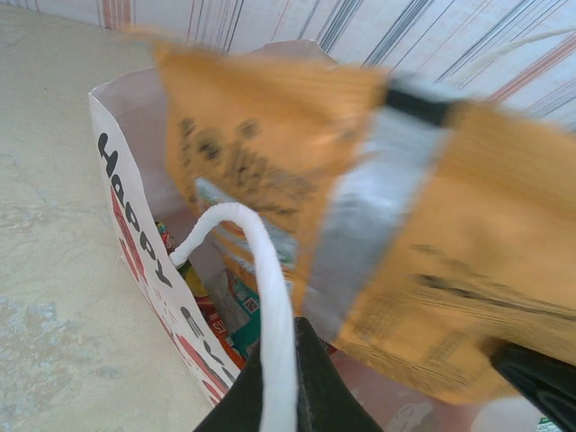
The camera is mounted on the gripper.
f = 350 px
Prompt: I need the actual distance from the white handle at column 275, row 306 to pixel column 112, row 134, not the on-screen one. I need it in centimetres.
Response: 9.7

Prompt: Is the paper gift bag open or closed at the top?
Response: Open

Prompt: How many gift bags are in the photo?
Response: One

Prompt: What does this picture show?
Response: A blurry orange-yellow package with a silvery band is at the opening of a paper gift bag that has other colourful packets inside.

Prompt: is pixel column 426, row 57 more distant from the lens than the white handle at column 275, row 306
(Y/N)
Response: Y

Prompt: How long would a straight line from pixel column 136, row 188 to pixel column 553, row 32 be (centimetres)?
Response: 61.8

